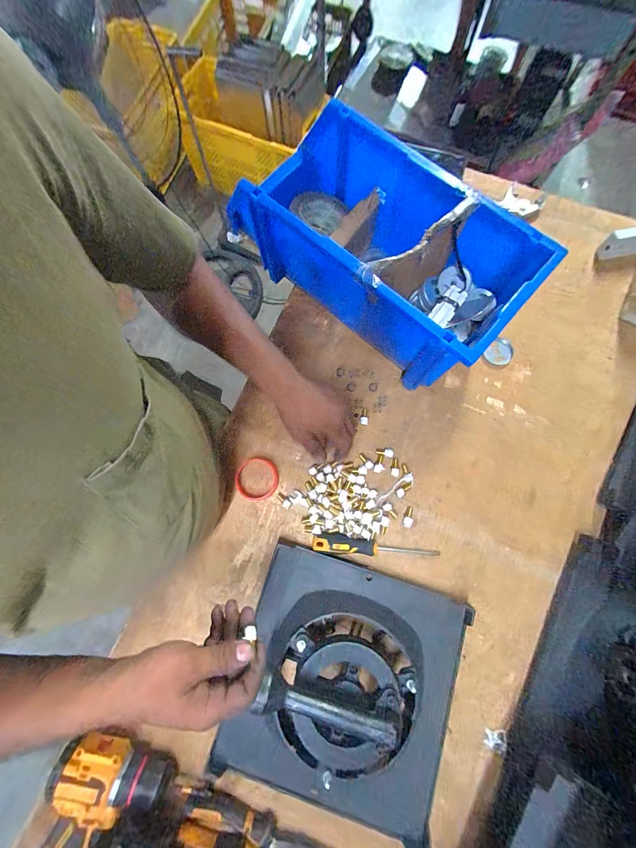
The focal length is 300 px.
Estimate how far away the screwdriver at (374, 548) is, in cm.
45.9
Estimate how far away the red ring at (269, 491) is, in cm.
49.7
